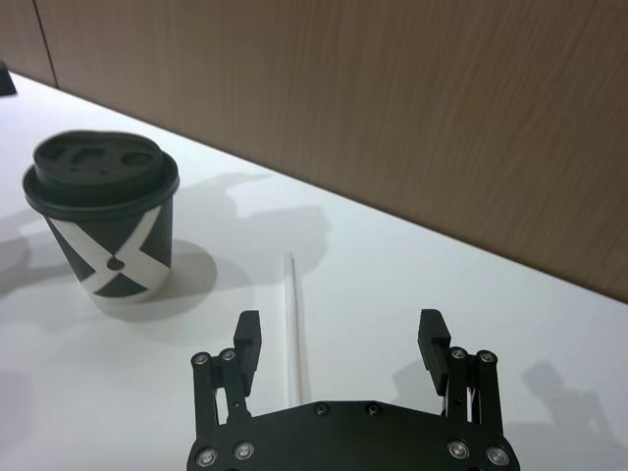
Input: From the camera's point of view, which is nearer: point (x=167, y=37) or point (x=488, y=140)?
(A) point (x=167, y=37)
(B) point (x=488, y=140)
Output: (B) point (x=488, y=140)
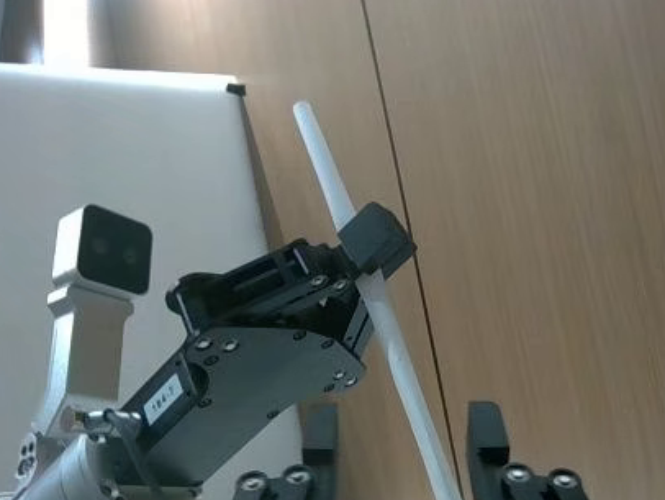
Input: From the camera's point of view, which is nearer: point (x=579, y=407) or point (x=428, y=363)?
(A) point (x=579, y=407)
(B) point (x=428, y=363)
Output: (A) point (x=579, y=407)
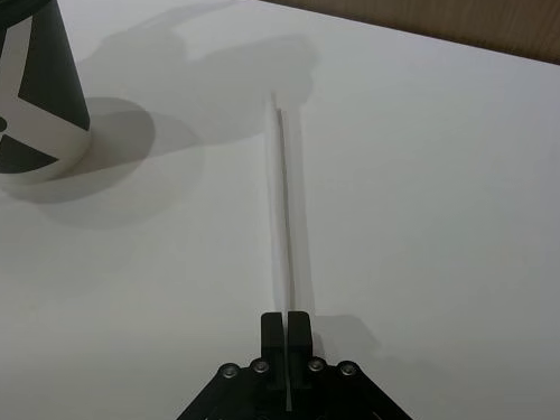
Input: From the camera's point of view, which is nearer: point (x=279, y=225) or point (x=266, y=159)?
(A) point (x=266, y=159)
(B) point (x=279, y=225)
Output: (B) point (x=279, y=225)
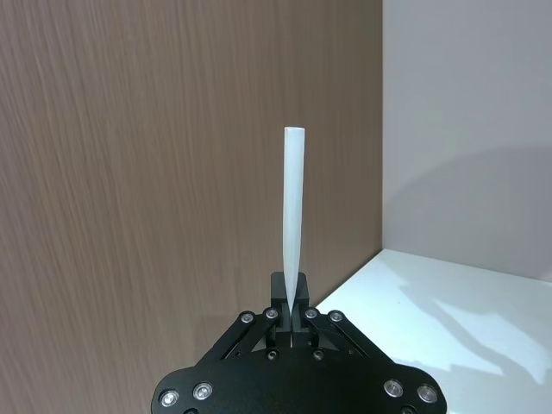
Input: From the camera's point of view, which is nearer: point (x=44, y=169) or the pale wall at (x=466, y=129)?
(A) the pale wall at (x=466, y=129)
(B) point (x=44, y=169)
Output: (B) point (x=44, y=169)
